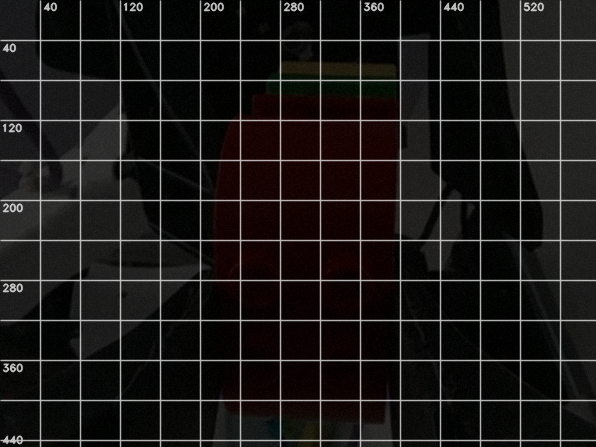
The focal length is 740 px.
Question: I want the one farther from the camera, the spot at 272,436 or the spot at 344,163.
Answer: the spot at 272,436

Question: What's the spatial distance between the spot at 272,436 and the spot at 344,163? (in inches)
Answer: roughly 39.3 inches

